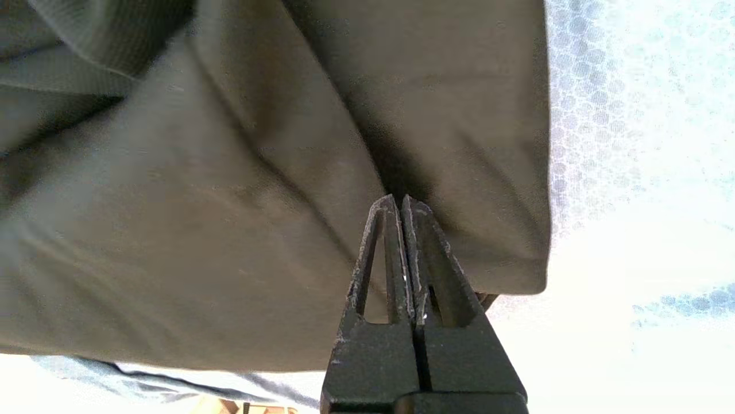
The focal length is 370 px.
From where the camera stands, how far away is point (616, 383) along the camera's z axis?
226 millimetres

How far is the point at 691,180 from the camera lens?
0.533ft

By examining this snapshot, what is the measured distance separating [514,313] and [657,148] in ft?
0.372

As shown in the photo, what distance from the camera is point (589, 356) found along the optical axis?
0.221m

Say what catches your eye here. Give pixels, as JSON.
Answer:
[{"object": "garment", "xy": [229, 201]}]

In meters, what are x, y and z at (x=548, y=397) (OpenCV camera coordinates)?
(0.121, 0.127, 0.248)

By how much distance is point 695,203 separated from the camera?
0.544 ft

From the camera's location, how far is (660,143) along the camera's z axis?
0.157 metres

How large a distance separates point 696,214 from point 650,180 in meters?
0.027

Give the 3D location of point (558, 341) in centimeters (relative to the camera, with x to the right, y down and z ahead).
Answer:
(11.4, 8.0, 22.1)

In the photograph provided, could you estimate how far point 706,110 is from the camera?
0.149 m

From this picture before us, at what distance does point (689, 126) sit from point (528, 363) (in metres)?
0.158

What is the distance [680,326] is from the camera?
7.67 inches

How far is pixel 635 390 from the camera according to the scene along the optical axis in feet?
0.735
